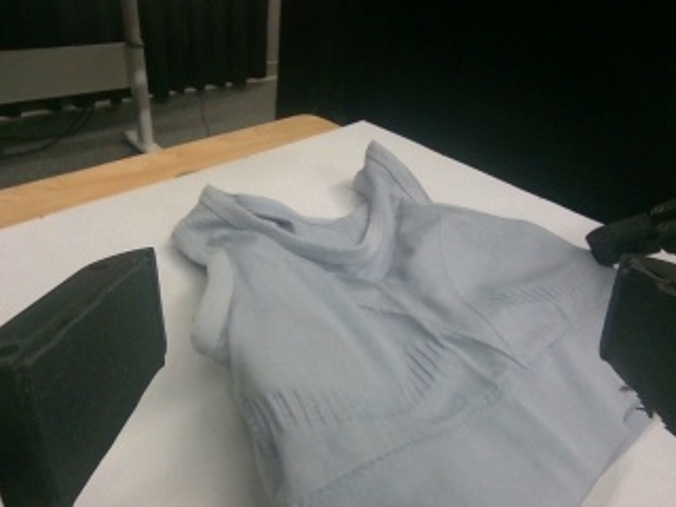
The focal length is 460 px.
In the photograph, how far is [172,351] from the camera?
0.270m

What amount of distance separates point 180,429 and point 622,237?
0.300 m

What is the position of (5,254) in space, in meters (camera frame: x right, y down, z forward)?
(-0.232, 0.001, 0.319)

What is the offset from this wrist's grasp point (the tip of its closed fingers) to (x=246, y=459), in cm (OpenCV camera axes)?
(-5.5, 9.3, 11.0)

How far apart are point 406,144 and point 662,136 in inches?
16.32

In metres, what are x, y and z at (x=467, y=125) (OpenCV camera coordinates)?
(0.277, -0.272, 0.974)

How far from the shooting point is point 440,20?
970 mm

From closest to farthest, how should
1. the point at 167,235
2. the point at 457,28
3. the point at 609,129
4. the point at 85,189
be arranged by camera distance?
the point at 167,235, the point at 85,189, the point at 609,129, the point at 457,28

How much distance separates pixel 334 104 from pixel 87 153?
0.975 metres

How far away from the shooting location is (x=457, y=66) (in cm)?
95.9

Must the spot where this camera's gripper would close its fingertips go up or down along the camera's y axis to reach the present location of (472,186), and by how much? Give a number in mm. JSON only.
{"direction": "up", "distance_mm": 80}

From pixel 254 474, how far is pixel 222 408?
41 millimetres

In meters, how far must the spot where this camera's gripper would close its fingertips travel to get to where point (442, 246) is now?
0.233

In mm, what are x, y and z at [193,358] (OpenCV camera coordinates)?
(-84, 61, 268)

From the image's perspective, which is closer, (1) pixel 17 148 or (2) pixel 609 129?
(2) pixel 609 129

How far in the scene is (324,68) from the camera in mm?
1414

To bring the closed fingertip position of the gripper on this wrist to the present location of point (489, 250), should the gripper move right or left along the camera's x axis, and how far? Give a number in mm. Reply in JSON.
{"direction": "right", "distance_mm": 101}

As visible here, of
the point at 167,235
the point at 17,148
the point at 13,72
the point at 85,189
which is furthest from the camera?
the point at 17,148

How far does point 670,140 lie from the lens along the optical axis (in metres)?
0.666

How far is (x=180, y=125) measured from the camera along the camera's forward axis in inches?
80.55

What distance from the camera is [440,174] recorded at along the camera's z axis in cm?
51.2

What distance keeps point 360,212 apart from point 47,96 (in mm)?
1561

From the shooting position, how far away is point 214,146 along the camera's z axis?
0.543m

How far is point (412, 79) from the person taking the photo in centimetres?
108.3

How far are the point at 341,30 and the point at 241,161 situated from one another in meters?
0.971

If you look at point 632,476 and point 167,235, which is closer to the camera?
point 632,476

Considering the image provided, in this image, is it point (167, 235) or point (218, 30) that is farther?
point (218, 30)
